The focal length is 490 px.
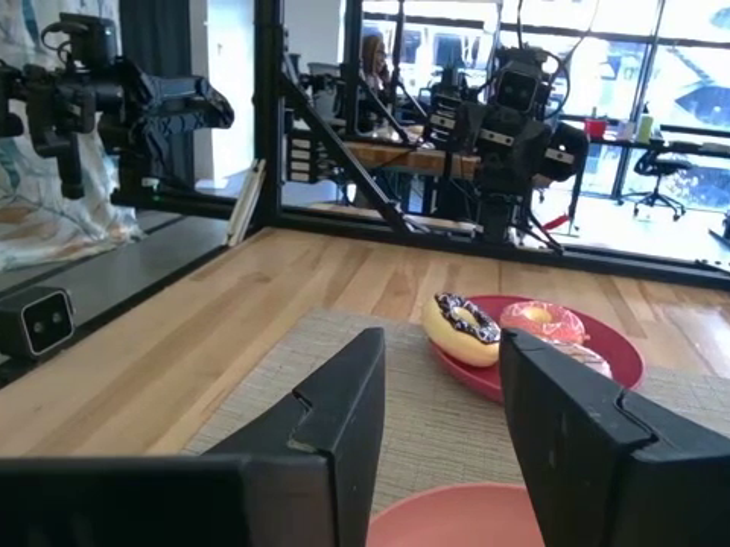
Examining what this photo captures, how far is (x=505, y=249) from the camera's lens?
733 millimetres

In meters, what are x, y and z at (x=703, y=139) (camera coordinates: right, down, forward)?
(2.498, -0.995, 3.423)

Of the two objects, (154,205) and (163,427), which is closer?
(163,427)

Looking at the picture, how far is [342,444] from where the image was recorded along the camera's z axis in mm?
63

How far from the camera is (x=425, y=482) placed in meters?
0.32

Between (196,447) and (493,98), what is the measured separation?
0.47m

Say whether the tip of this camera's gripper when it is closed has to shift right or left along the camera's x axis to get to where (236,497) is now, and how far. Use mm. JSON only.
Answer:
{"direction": "left", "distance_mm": 28}

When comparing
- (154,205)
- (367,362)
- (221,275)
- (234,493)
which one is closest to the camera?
(234,493)

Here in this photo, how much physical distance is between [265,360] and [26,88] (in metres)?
0.52

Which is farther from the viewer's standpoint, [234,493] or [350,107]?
[350,107]

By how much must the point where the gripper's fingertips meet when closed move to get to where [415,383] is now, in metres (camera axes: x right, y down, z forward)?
(0.025, 0.075, 0.312)

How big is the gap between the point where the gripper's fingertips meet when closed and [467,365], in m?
0.34

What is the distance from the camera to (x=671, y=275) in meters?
0.69

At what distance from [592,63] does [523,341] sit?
4.10 meters

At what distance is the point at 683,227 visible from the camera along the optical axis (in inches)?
131.85

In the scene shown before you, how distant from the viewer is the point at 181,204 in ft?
2.81

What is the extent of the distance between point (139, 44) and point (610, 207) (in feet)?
11.62

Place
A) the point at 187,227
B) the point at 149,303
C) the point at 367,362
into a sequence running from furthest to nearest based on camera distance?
the point at 187,227, the point at 149,303, the point at 367,362

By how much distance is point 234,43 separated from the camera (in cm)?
381.2

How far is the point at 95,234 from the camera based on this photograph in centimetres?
298.9

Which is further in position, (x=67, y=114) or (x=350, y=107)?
(x=350, y=107)

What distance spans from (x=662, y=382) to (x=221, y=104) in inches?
39.40

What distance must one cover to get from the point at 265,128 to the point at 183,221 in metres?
0.21

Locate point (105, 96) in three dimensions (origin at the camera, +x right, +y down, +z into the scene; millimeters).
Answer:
(-375, -258, 746)

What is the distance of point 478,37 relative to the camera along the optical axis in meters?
3.48

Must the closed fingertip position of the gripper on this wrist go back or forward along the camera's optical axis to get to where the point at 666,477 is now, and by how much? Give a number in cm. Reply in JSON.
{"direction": "back", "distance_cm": 5.9}

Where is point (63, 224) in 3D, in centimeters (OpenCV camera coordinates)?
(-161.7, -26.7, 278.4)
